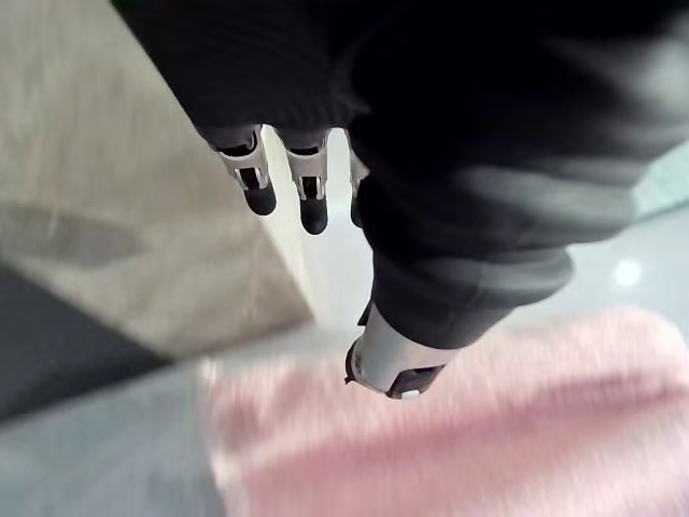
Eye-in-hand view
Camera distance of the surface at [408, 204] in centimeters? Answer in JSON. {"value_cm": 6.6}
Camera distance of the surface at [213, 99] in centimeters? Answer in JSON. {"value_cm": 8.2}
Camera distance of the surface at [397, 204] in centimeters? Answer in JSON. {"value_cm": 6.9}
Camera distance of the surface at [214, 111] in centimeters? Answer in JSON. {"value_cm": 8.7}
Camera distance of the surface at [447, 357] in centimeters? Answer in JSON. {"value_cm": 10.0}
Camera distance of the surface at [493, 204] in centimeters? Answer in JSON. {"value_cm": 5.9}
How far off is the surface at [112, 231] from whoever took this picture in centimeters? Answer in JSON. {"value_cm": 21.7}
